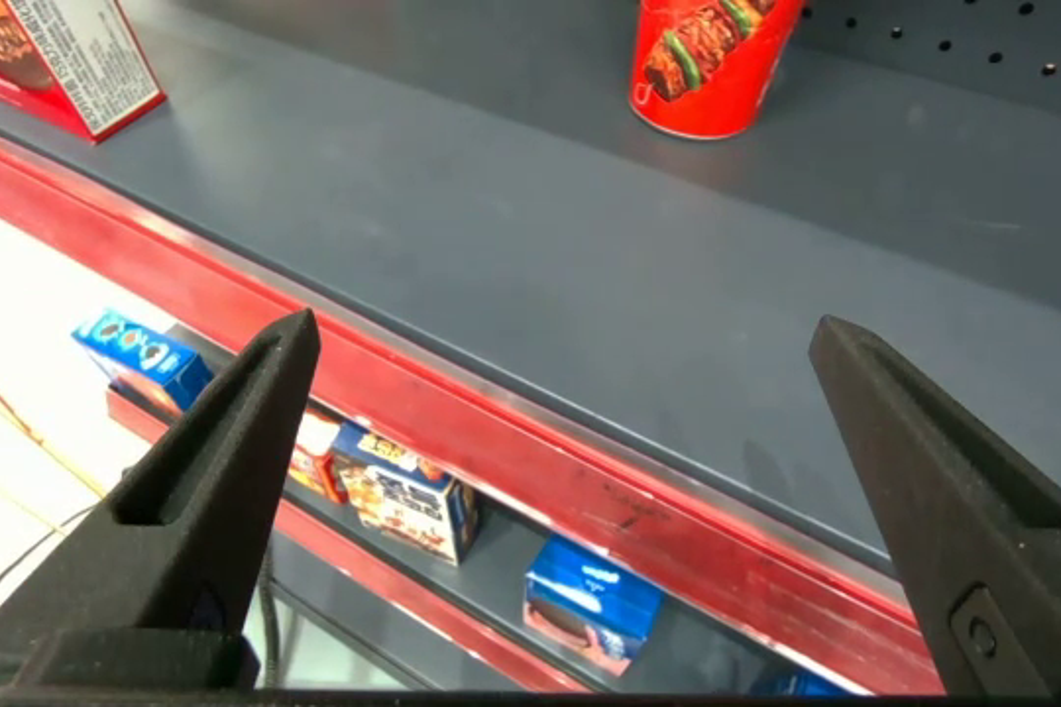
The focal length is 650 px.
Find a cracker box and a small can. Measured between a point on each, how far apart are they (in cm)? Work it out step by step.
Cracker box: pixel (48, 52), depth ≈ 29.5 cm
Small can: pixel (708, 40), depth ≈ 30.5 cm
Offset in the image plane ≈ 30.7 cm
Depth offset = 30.5 - 29.5 = 1.0 cm
Distance = √(offset in the image plane² + depth offset²) = √(30.7² + 1.0²) = 30.7 cm
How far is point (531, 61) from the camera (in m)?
0.38
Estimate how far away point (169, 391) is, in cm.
64.3
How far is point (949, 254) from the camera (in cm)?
30.7
